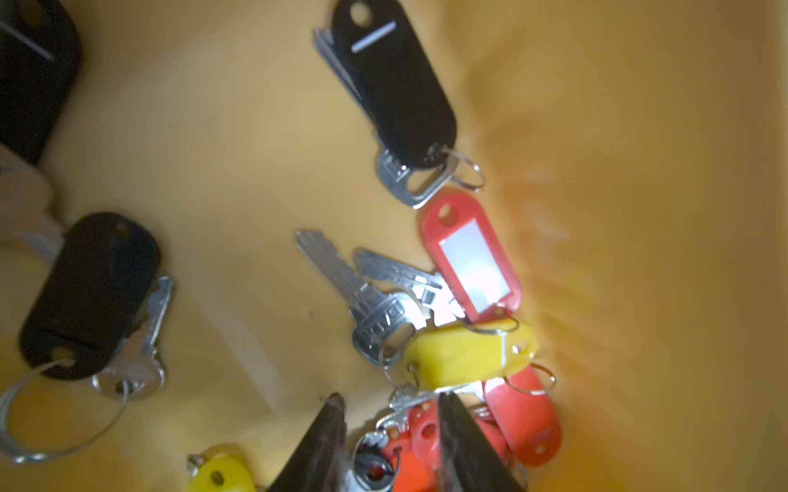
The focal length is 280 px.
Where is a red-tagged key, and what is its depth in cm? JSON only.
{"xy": [461, 241], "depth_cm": 9.1}
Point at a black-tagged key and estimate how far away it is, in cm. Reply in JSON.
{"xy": [379, 52], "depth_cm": 7.6}
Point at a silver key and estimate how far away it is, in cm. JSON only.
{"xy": [381, 311], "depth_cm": 9.6}
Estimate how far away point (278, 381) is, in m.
0.096
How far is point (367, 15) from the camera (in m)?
0.076
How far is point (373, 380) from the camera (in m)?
0.102
